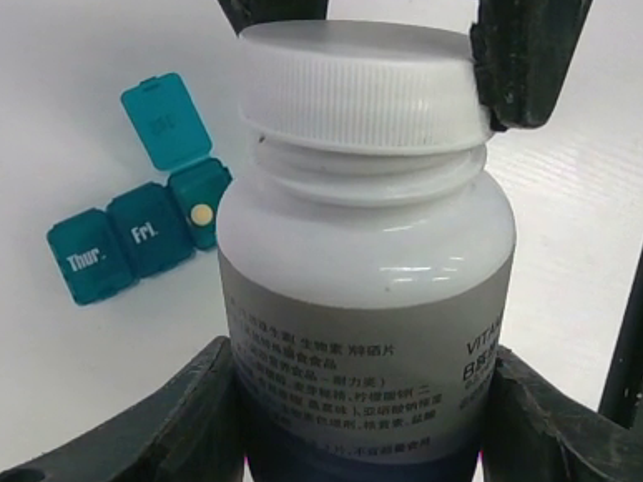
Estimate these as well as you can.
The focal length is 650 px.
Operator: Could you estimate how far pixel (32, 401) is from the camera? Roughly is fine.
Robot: 32 centimetres
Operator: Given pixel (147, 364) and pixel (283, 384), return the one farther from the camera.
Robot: Pixel (147, 364)
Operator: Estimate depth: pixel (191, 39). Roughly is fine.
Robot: 34 centimetres
